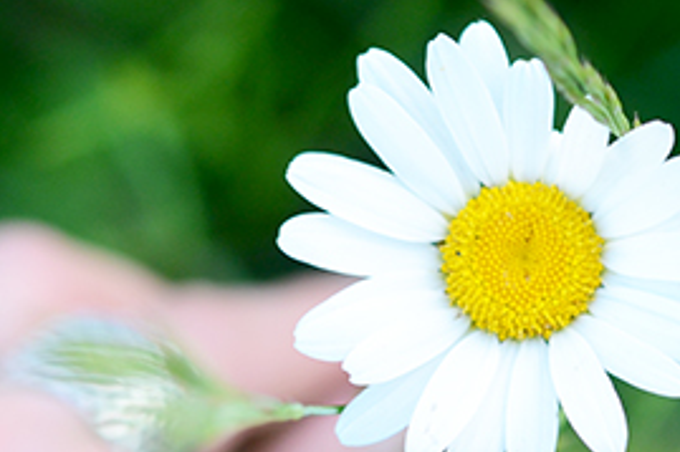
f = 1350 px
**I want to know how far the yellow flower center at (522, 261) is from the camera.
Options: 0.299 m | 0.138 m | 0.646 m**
0.138 m

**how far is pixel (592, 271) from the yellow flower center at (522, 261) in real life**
0.007 m

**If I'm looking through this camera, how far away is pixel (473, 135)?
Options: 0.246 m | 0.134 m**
0.134 m

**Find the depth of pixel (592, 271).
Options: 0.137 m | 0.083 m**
0.137 m

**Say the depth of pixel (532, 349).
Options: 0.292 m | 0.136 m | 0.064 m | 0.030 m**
0.136 m

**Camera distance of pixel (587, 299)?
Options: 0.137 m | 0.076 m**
0.137 m

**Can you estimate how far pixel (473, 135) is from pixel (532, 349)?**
0.022 m

